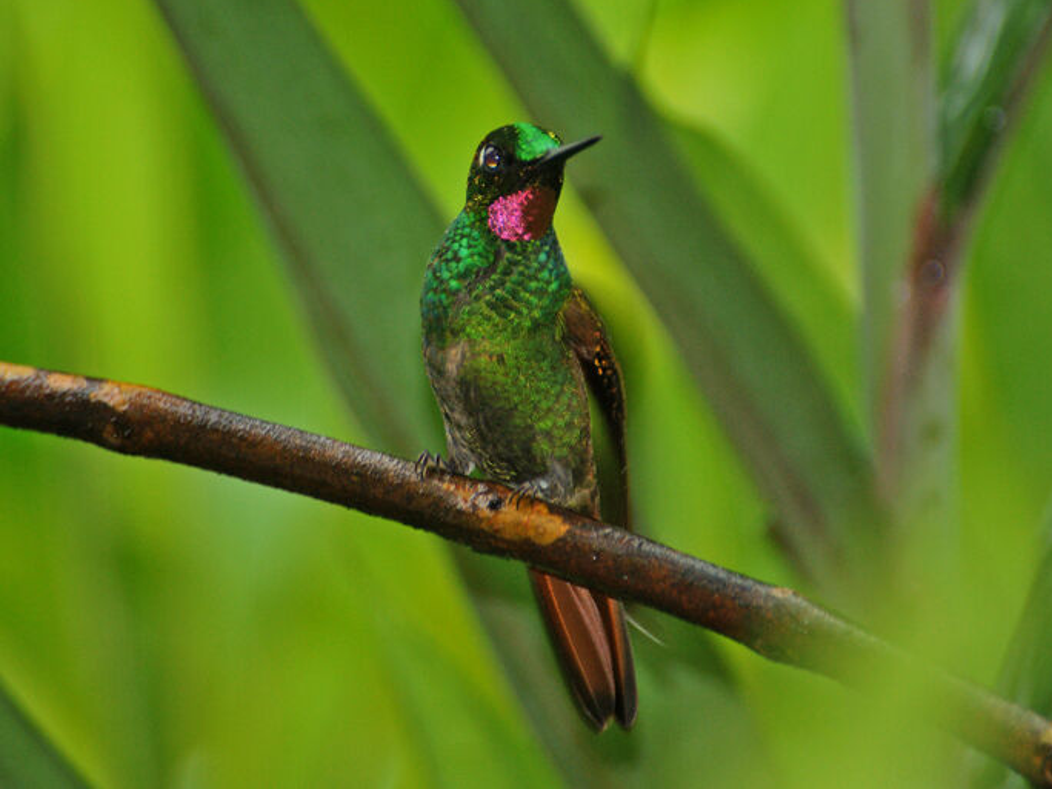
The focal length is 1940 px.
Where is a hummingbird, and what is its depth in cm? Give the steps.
Pixel: (531, 382)
Edge pixels: (485, 137), (595, 728)
Size in pixels = √((595 - 485)² + (728 - 137)²) = 601 px
True size ≈ 9.2 cm
Distance from the camera = focal length × true size / size in pixels = 1940 × 9.2 / 601 = 29.7 cm
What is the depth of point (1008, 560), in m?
0.386
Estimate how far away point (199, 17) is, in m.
0.289
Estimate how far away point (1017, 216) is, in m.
0.418
